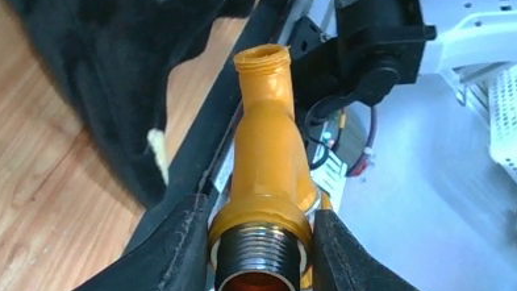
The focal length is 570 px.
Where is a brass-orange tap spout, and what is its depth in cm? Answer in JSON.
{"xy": [272, 152], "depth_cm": 16.1}
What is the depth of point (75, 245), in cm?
35.9
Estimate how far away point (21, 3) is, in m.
0.370
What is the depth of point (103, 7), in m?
0.344
